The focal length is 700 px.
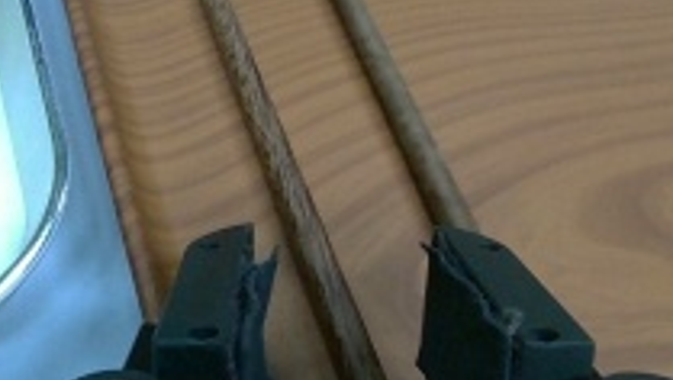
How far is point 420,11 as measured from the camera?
0.553 feet

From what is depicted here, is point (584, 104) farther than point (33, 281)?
Yes

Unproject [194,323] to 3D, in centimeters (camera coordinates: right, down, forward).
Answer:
(-1.5, 1.4, 7.4)

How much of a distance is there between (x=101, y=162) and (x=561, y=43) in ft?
0.360

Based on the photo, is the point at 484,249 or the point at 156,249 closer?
the point at 484,249

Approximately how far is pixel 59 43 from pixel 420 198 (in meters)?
0.078

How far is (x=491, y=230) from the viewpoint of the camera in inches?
5.44

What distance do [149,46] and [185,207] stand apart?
0.129 feet

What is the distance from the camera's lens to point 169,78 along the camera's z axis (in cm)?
14.1

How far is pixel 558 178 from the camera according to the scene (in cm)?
14.9

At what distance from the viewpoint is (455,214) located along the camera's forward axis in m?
0.137

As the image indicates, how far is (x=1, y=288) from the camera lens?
9.7 cm

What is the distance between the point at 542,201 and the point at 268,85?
0.060m

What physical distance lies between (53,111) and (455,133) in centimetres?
8.0

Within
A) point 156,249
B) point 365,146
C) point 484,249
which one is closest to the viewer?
point 484,249

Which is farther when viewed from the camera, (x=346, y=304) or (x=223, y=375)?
(x=346, y=304)

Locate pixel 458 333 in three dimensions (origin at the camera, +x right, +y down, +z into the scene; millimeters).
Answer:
(15, 18, 86)

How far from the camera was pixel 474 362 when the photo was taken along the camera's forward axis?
0.082 m

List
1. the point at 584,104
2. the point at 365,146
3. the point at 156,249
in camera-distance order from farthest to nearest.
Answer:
the point at 584,104 > the point at 365,146 > the point at 156,249

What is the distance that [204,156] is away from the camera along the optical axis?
0.133 metres

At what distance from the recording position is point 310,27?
0.518ft

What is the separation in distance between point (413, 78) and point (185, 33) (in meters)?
0.050

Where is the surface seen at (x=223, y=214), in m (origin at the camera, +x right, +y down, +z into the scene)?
(-0.021, 0.005, 0.127)
